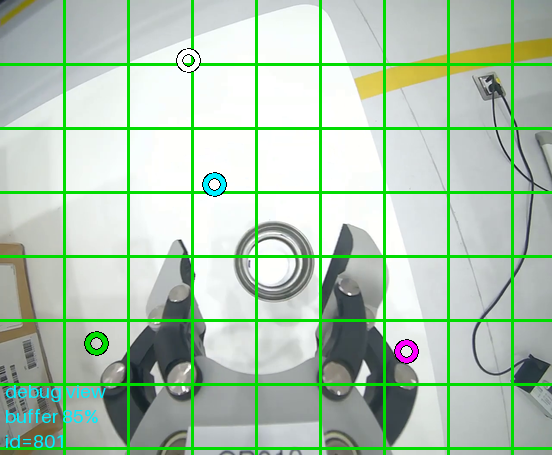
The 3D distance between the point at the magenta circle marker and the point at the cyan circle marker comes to 24.4 cm.
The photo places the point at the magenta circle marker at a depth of 18.4 cm.
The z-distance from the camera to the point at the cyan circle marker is 21.5 cm.
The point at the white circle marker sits 22.8 cm from the camera.
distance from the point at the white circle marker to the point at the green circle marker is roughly 33.0 cm
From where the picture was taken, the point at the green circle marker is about 21.6 cm away.
